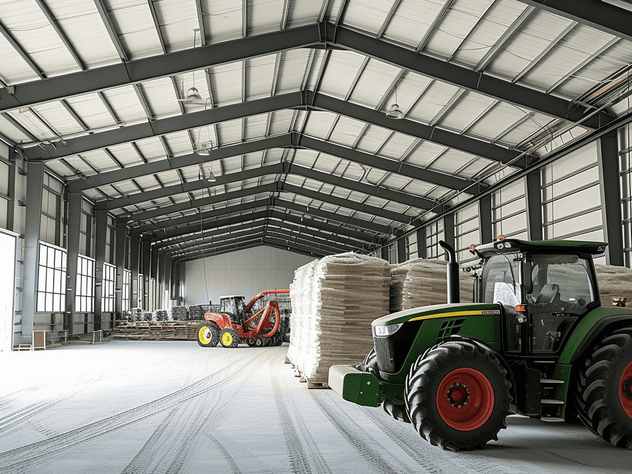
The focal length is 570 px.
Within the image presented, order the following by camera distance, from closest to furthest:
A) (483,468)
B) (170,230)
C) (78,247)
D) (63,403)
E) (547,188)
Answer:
(483,468)
(63,403)
(547,188)
(78,247)
(170,230)

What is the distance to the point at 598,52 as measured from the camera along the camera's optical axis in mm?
13670

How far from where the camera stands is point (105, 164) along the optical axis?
25303mm

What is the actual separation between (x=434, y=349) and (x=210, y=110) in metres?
16.1

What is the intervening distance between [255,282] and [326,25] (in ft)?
134

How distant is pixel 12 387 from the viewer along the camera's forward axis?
36.3ft

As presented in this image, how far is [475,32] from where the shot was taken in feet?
46.5

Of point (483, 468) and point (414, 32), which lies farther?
point (414, 32)

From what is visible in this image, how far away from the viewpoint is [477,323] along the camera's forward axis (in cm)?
633

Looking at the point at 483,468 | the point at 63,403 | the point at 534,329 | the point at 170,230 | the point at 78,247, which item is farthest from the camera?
the point at 170,230

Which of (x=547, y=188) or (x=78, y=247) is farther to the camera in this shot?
(x=78, y=247)

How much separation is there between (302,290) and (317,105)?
8.87 metres

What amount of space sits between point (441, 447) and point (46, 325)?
22.3 m

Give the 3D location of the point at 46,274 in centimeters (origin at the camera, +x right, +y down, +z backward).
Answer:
(-1164, 161, -2456)

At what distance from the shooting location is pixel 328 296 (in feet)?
35.7

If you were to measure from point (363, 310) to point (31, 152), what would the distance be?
1688 cm

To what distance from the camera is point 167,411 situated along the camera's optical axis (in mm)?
8585

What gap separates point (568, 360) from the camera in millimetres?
6144

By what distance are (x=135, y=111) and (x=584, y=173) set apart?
14.7m

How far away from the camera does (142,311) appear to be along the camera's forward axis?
3560 centimetres

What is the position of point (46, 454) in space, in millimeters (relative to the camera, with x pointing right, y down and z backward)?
(-2787, 2244, -5883)

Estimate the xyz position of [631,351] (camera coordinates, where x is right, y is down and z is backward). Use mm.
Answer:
(3290, 1195, -6006)
